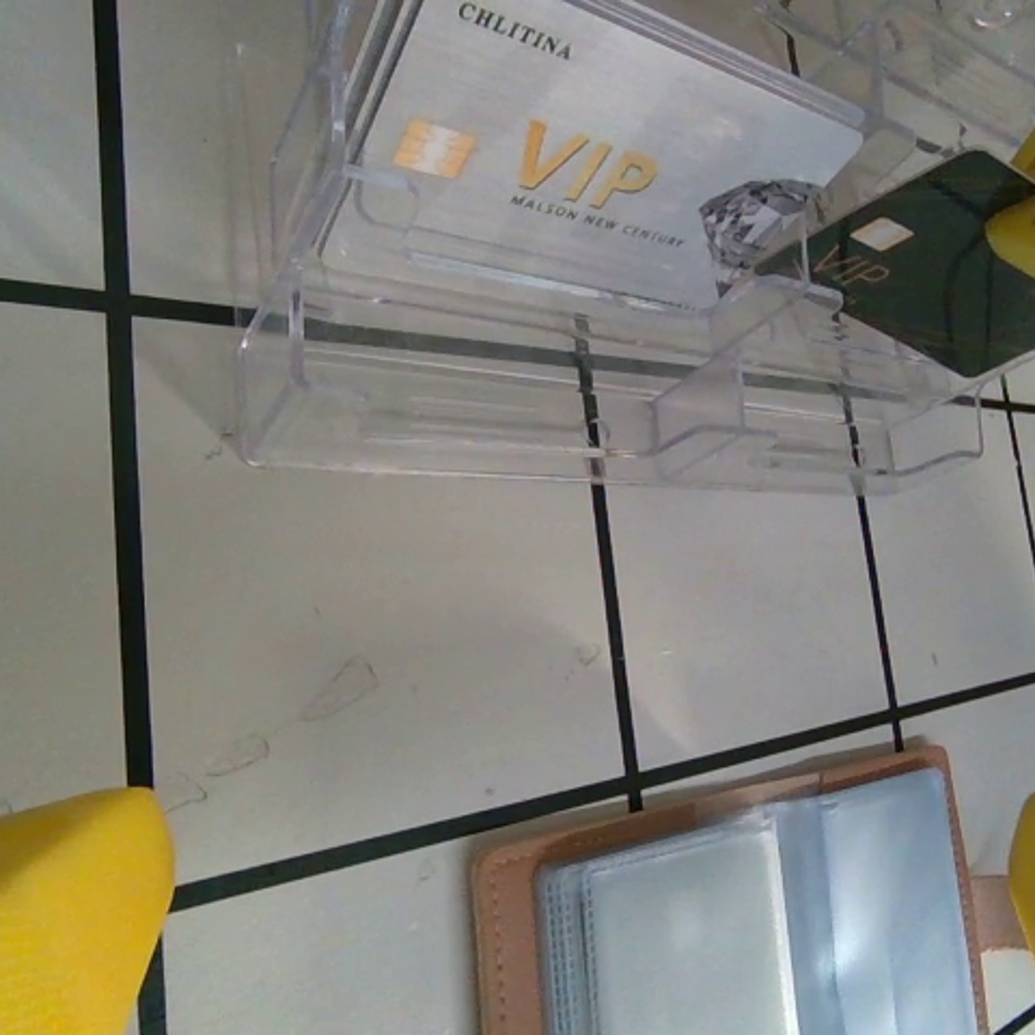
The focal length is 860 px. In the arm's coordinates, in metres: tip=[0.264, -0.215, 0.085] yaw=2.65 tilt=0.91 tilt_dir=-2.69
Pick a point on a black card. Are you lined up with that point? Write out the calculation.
Black card: at (926, 270)
Going straight down, the gripper lands at: (331, 789)
Offset right in the image ≈ 0.104 m
Offset up in the image ≈ 0.109 m
Image right, in the arm's axes = (cos(yaw), sin(yaw)) = (cos(2.65), sin(2.65)) = (-0.882, 0.472)
Image up, in the arm's axes = (-sin(yaw), cos(yaw)) = (-0.472, -0.882)
Move = offset right × image right + offset up × image up = 0.104 × (-0.882, 0.472) + 0.109 × (-0.472, -0.882) = (-0.143, -0.047) m
Goal = tip + move = (0.264, -0.215) + (-0.143, -0.047) = (0.121, -0.262) m
Distance to move = √((-0.143)² + (-0.047)²) = 0.151 m
Lined up (within 0.02 m)? 0.151 ≥ 0.02, so no
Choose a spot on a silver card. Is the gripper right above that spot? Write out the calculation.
Silver card: at (600, 152)
Going straight down, the gripper lands at: (331, 789)
Offset right in the image ≈ 0.015 m
Offset up in the image ≈ 0.102 m
Image right, in the arm's axes = (cos(yaw), sin(yaw)) = (cos(2.65), sin(2.65)) = (-0.882, 0.472)
Image up, in the arm's axes = (-sin(yaw), cos(yaw)) = (-0.472, -0.882)
Move = offset right × image right + offset up × image up = 0.015 × (-0.882, 0.472) + 0.102 × (-0.472, -0.882) = (-0.061, -0.083) m
Goal = tip + move = (0.264, -0.215) + (-0.061, -0.083) = (0.203, -0.298) m
Distance to move = √((-0.061)² + (-0.083)²) = 0.103 m
Lined up (within 0.02 m)? 0.103 ≥ 0.02, so no
